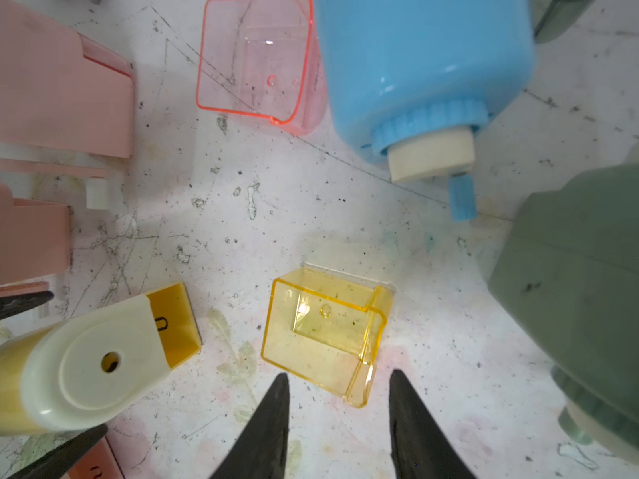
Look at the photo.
<question>You're looking through the wrist camera. How would you move to aim straight at the grey-green plastic sharpener near <621, 290>? Round it.</question>
<answer>right by 7 centimetres / up by 5 centimetres</answer>
<question>You're looking through the wrist camera. How would you move to aim straight at the blue plastic sharpener near <421, 70>? Round it.</question>
<answer>right by 2 centimetres / up by 9 centimetres</answer>
<question>side-to-side offset of the tray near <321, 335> from fingertips
Round it.</question>
<answer>left by 1 centimetre</answer>
<question>Guess how far the tray is from the lens. Round it.</question>
<answer>17 centimetres</answer>
